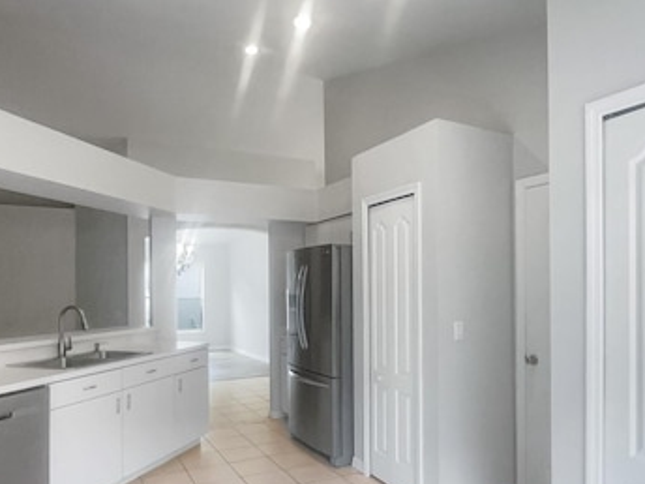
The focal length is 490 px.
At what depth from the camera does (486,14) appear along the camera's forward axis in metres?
3.20

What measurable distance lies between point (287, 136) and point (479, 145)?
136 inches

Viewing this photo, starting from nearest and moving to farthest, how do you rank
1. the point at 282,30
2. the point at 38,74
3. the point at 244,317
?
1. the point at 282,30
2. the point at 38,74
3. the point at 244,317

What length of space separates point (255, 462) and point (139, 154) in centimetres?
391

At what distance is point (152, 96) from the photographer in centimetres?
487

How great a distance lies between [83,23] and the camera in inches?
134

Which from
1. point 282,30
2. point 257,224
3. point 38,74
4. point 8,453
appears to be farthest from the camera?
point 257,224

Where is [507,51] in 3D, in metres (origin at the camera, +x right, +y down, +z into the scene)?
(1.23, -1.23, 3.40)

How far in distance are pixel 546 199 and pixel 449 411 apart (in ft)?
4.75

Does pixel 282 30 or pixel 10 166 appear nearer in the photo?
pixel 10 166

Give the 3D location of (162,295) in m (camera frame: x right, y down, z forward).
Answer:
(-1.63, 0.57, 5.06)

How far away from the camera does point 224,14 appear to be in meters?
3.27

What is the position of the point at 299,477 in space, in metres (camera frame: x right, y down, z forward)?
(-0.17, 1.76, 3.49)

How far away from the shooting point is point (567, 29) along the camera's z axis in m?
2.04

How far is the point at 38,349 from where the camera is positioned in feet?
11.6

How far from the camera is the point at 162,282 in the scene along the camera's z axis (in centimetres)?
506

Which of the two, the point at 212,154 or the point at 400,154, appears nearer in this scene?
the point at 400,154

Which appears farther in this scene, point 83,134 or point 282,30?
point 83,134

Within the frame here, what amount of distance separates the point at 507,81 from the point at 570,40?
55.7 inches

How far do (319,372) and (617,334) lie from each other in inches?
99.9

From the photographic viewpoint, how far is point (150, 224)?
5.09 metres

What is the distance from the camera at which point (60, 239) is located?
703 cm

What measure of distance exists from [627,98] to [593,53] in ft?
0.87
